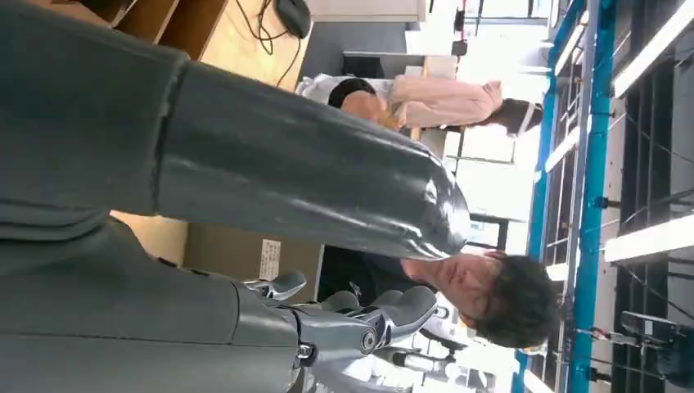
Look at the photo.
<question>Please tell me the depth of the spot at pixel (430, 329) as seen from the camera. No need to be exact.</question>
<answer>~1.8 m.</answer>
